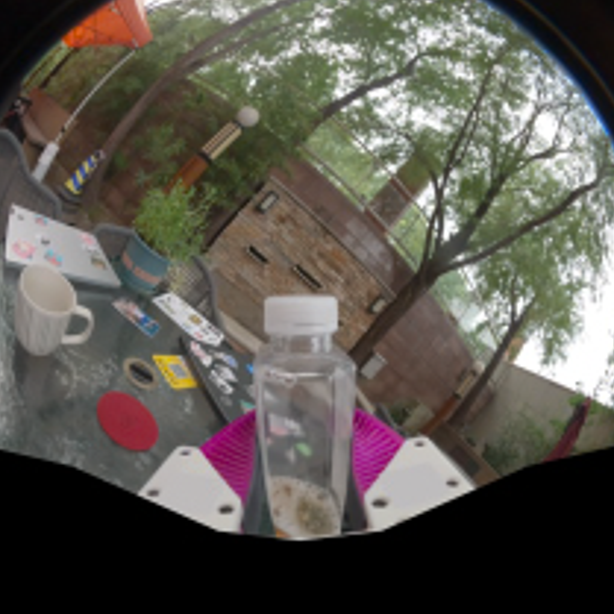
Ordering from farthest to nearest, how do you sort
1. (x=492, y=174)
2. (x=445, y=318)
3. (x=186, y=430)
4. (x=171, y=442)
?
(x=445, y=318) → (x=492, y=174) → (x=186, y=430) → (x=171, y=442)

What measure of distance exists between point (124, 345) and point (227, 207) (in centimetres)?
255.9

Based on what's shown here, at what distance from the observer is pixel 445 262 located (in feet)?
11.321

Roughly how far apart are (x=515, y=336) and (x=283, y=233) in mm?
5332

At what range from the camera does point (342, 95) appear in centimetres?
245.6

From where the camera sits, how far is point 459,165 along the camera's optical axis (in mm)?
2967

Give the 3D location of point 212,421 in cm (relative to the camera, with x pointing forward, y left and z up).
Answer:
(37.2, 15.4, -18.9)

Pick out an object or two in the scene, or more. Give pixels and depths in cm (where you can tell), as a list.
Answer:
- potted green plant [171, 215]: 48.9 cm
- outdoor table [30, 377]
- clear plastic bottle [301, 421]

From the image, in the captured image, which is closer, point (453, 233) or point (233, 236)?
point (233, 236)

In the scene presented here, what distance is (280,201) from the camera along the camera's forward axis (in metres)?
2.843

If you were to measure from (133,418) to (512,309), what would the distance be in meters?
6.350

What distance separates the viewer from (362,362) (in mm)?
3955

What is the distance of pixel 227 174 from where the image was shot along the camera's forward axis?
2242 millimetres

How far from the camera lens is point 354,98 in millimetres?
2496

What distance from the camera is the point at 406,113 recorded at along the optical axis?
8.938 ft

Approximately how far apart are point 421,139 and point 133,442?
423.5cm

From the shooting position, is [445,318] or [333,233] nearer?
[333,233]

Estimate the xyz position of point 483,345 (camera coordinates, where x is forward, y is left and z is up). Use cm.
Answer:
(464.9, -391.1, -84.3)
